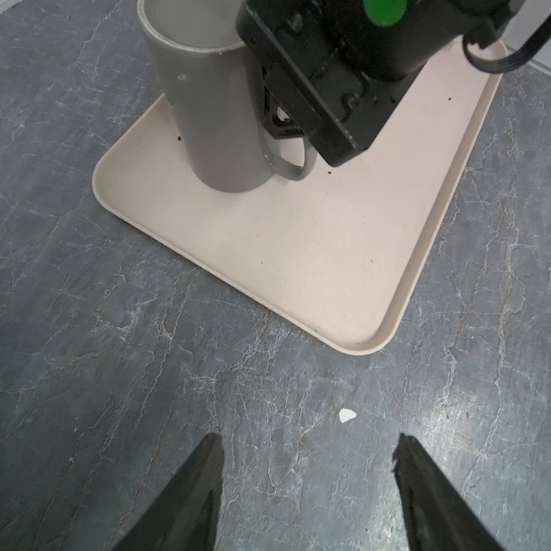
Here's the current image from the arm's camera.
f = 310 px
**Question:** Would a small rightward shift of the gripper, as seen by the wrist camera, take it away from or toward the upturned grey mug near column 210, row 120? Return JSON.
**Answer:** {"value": "away from"}

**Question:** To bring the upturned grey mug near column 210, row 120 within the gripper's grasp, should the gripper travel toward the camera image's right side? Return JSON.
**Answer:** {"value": "no"}

